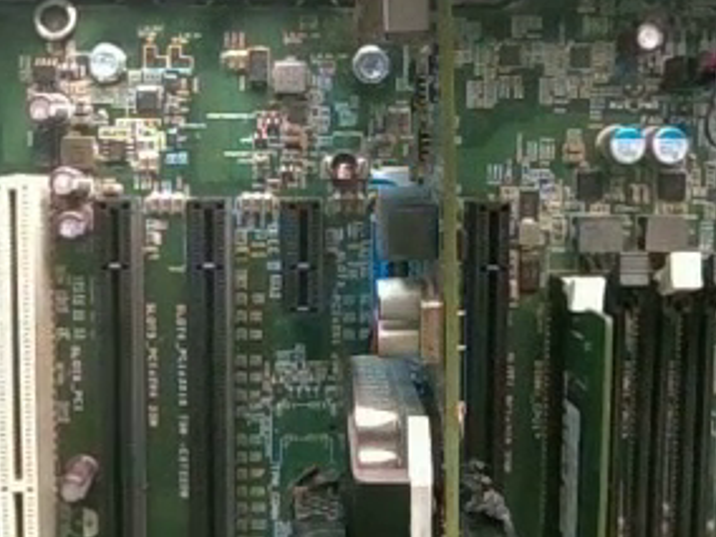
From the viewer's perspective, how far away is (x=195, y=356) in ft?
0.740

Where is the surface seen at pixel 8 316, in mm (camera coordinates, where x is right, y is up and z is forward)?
(-75, -10, 213)

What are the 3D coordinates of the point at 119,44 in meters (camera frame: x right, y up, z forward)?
(-0.053, 0.050, 0.217)

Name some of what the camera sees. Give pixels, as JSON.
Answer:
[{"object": "gpu", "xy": [397, 530]}]

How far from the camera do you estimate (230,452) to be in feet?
0.750

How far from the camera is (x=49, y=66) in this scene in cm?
21.6

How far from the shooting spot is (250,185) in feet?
0.728

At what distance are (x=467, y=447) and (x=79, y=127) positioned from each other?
0.113m

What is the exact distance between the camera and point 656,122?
0.730 feet

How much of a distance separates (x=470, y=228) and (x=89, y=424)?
0.097m

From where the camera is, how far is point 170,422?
22.8 cm

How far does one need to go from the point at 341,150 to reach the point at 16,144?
72 mm

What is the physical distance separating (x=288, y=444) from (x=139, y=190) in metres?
0.067

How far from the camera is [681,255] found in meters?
0.208

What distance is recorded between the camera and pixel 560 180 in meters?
0.224
